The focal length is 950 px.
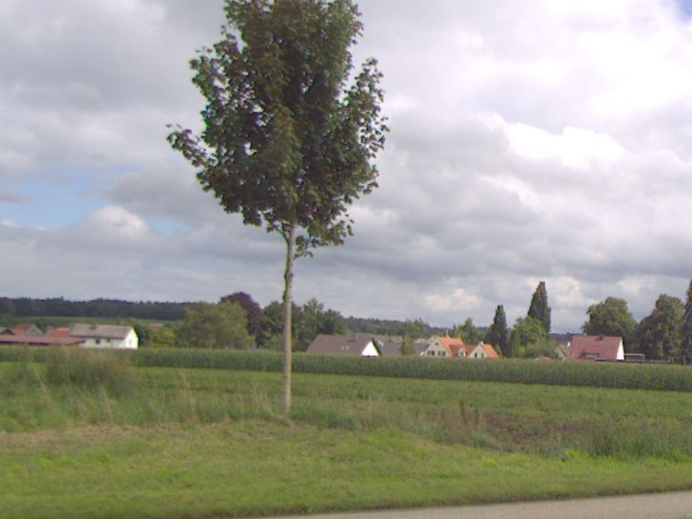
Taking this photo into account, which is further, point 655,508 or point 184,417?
point 184,417

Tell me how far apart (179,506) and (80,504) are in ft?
3.39

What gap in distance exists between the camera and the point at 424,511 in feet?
35.8

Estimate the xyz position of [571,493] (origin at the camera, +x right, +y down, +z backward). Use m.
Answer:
(3.10, 3.09, -12.62)

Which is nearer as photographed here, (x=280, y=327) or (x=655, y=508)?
(x=655, y=508)

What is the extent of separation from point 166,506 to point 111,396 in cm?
551

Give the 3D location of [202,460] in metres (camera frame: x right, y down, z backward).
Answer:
(-1.88, 2.59, -13.03)

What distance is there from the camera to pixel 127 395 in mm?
16806

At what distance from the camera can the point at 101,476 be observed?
12105mm

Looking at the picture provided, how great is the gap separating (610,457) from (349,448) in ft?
15.6

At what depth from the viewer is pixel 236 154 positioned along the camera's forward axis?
15.7 m

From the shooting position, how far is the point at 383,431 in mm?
15487

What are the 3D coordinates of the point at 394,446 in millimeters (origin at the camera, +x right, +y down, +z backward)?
(732, 2731, -14464)

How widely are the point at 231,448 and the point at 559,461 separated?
17.2 ft

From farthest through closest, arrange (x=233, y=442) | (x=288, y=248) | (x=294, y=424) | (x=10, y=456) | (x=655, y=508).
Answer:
1. (x=288, y=248)
2. (x=294, y=424)
3. (x=233, y=442)
4. (x=10, y=456)
5. (x=655, y=508)

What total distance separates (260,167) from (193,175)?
1056 millimetres

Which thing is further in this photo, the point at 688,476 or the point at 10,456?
the point at 688,476

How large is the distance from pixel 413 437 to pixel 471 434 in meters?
2.21

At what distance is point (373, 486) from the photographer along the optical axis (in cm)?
1227

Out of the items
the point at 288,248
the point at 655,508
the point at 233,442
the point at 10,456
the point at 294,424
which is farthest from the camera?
the point at 288,248

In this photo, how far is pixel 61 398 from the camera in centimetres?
1606

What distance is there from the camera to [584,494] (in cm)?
1251

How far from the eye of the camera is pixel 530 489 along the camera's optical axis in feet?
42.1
